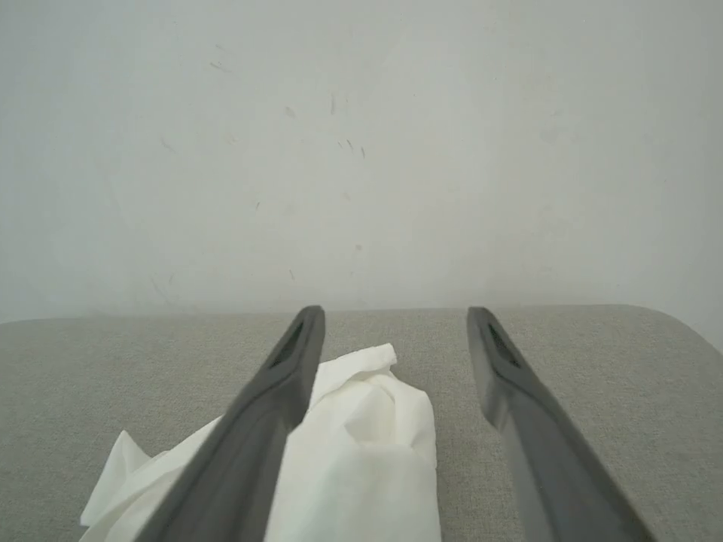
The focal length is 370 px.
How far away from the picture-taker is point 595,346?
39.7 cm

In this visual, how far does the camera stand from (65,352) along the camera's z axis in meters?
0.50

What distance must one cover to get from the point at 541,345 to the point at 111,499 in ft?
1.33

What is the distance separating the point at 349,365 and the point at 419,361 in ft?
0.41

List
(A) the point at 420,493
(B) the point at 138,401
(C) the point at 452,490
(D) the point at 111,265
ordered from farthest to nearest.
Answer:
(D) the point at 111,265 → (B) the point at 138,401 → (C) the point at 452,490 → (A) the point at 420,493

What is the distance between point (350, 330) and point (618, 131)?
453mm

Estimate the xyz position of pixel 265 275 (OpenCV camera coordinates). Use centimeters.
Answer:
(-16.8, 0.9, 67.4)

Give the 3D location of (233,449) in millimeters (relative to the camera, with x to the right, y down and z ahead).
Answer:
(-24, 33, 70)

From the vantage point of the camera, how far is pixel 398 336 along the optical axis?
445 millimetres

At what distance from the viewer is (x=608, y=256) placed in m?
0.56

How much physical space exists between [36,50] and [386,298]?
635 mm

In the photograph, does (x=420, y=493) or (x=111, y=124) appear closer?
(x=420, y=493)

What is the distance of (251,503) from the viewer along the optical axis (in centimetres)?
6.6

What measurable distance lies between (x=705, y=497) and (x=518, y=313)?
10.40 inches

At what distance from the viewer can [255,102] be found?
53.3 cm

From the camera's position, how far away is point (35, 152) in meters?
0.62

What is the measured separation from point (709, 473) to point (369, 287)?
19.37 inches

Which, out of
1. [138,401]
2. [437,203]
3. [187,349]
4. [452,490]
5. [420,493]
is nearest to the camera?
[420,493]

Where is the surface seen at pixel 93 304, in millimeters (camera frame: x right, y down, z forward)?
(-525, 66, 770)

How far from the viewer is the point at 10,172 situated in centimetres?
65.0

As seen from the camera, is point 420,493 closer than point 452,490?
Yes

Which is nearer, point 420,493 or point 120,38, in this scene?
point 420,493

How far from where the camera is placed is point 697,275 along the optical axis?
0.55 metres
